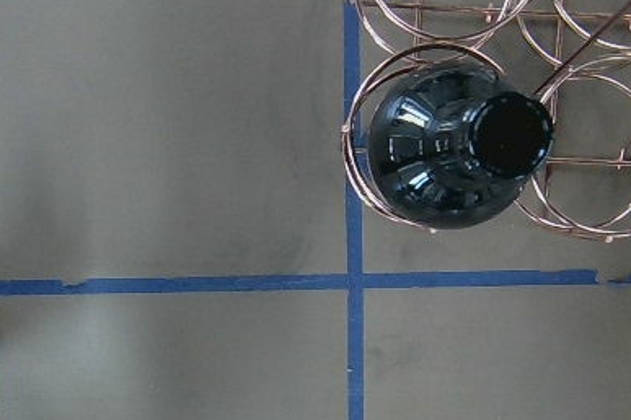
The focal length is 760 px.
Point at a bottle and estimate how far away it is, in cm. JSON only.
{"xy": [458, 140], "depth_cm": 24.1}
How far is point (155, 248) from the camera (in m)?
0.492
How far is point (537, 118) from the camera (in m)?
0.227
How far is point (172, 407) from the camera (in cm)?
50.4
